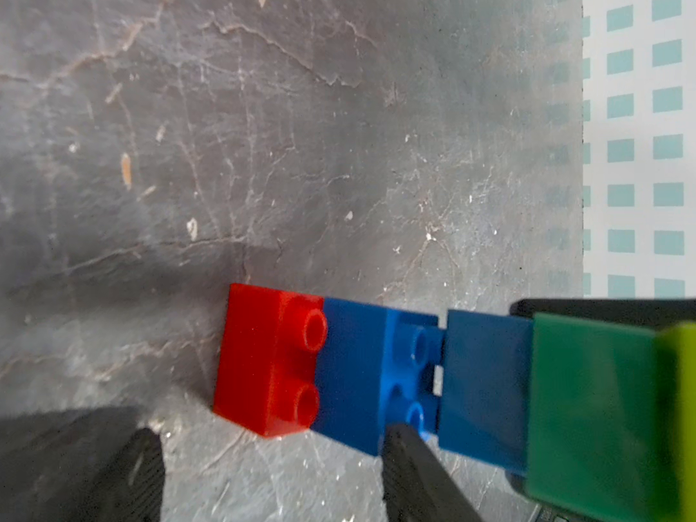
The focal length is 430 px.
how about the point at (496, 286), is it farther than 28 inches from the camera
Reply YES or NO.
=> NO
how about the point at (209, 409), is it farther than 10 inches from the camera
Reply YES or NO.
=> NO
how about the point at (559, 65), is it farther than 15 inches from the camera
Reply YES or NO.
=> YES
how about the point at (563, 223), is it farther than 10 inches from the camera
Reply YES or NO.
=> YES
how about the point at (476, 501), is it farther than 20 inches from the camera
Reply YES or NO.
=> NO
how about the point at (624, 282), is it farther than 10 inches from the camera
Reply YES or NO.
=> YES
